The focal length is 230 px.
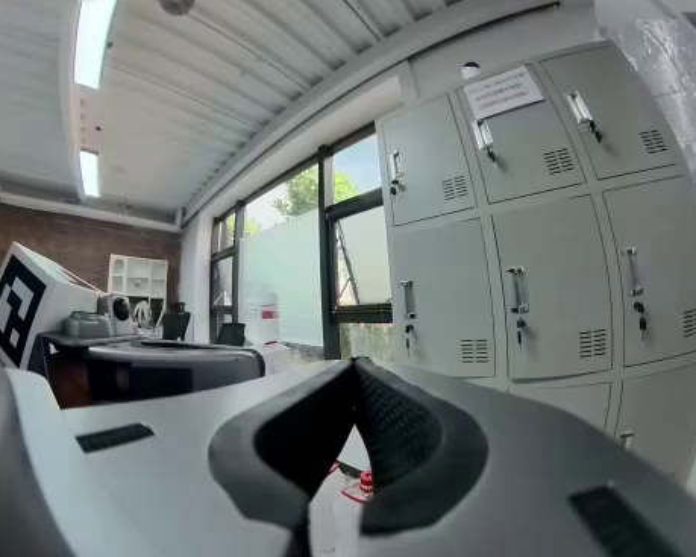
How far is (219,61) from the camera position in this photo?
1.11m

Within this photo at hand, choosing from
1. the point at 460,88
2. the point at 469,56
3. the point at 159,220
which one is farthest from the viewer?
the point at 159,220

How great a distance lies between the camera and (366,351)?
1.77 meters

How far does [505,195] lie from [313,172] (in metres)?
1.95

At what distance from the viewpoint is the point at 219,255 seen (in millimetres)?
3177

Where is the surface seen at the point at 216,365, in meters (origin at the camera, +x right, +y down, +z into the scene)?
(-0.075, 0.051, 0.121)

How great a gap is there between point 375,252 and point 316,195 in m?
0.86

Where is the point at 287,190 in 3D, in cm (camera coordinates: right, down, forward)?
(-67.3, -94.8, 234.3)

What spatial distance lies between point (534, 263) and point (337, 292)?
1488 mm

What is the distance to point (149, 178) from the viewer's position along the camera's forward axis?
7.925 ft

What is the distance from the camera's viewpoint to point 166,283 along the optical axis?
11.133 feet

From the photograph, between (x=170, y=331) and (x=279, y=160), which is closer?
(x=279, y=160)

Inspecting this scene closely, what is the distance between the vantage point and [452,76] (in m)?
0.95

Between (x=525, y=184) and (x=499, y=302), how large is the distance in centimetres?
31.1

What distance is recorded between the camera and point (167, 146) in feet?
6.30

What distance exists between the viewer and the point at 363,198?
1.62m

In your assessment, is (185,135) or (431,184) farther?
(185,135)
